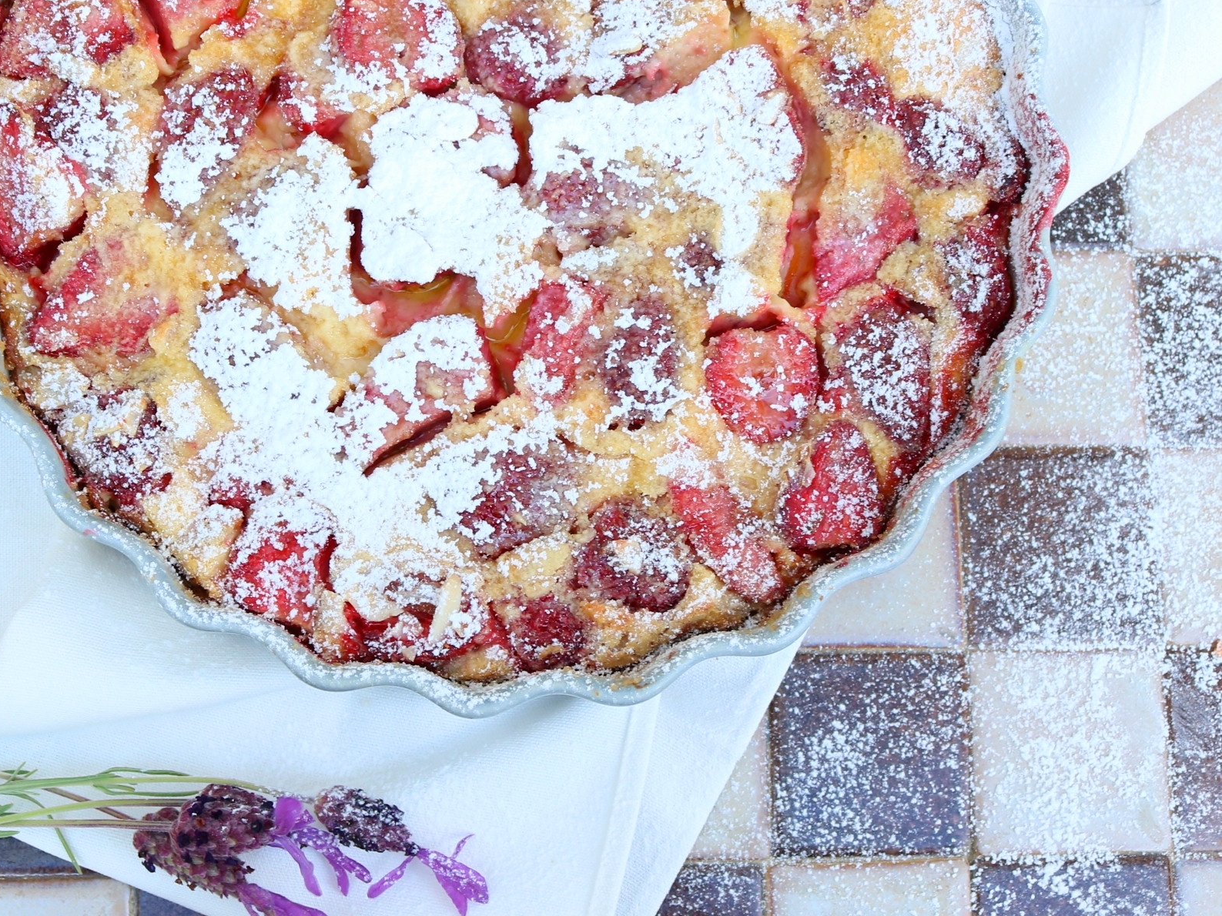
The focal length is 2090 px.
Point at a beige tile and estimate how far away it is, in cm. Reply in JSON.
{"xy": [1068, 753], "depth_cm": 55.0}
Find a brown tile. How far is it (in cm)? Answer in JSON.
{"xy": [871, 756], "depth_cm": 54.6}
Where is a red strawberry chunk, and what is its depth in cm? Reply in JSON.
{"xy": [883, 370], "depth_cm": 47.8}
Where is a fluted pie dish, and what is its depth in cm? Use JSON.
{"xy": [499, 168], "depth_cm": 48.6}
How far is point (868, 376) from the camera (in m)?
0.478
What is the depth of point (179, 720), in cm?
53.0
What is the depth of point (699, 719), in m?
0.535
